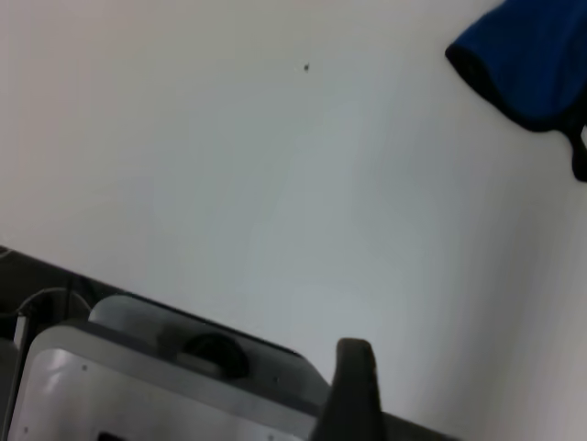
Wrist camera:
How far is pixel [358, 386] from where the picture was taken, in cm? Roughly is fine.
about 10 centimeters
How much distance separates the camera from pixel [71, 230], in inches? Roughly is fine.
about 20 inches
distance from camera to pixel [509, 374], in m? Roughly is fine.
about 0.47 meters
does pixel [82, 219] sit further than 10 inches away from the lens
yes
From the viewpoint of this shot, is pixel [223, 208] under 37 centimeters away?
no
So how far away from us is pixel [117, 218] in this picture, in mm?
about 508 millimeters
